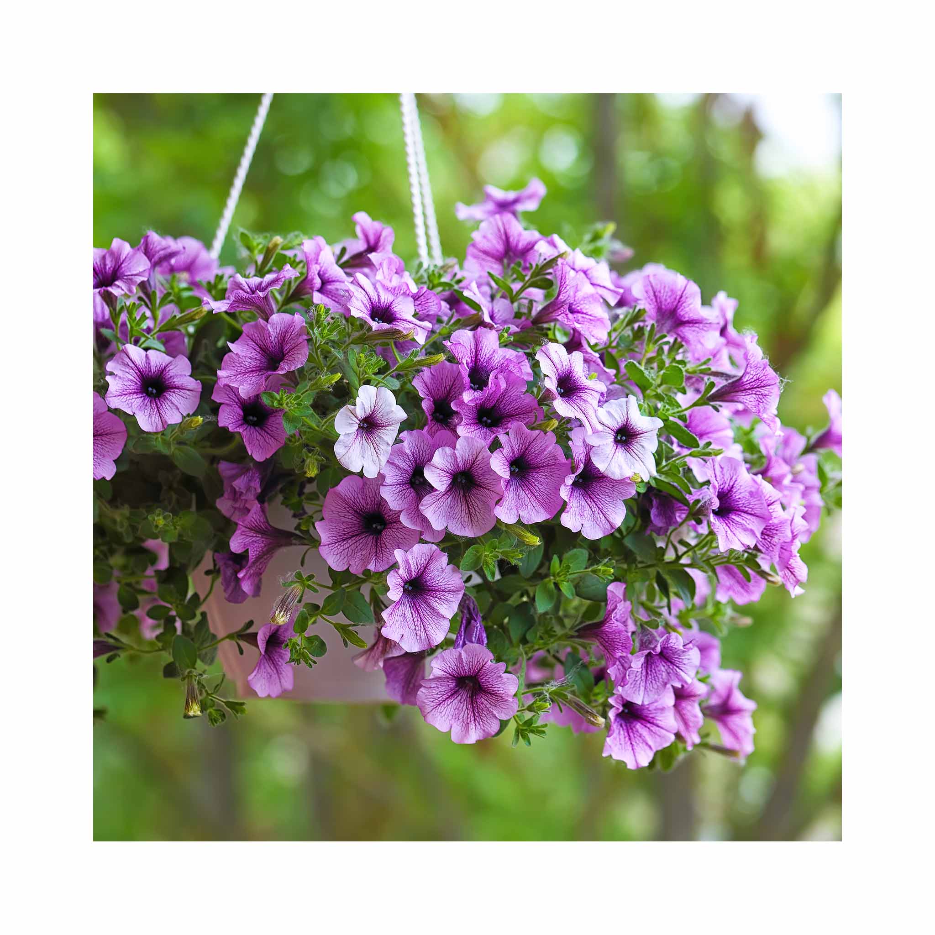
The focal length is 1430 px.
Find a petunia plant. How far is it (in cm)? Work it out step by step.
Pixel: (447, 477)
Edge pixels: (93, 410), (806, 538)
Size in the image = √((806 - 93)² + (538 - 410)²) = 724 px
Actual size ≈ 39.4 cm
Depth = focal length × actual size / size in the image = 1430 × 39.4 / 724 = 77.8 cm
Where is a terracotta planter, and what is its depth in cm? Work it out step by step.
Pixel: (257, 609)
Edge pixels: (208, 558), (354, 700)
Size in the image = √((354 - 208)² + (700 - 558)²) = 204 px
Actual size ≈ 11.9 cm
Depth = focal length × actual size / size in the image = 1430 × 11.9 / 204 = 83.4 cm
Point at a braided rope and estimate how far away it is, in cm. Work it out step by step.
Pixel: (414, 173)
Edge pixels: (405, 94), (423, 265)
Size in the image = √((423 - 405)² + (265 - 94)²) = 172 px
Actual size ≈ 10.9 cm
Depth = focal length × actual size / size in the image = 1430 × 10.9 / 172 = 90.6 cm
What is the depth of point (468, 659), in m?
0.73
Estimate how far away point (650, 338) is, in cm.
80.7
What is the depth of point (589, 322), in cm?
78.0
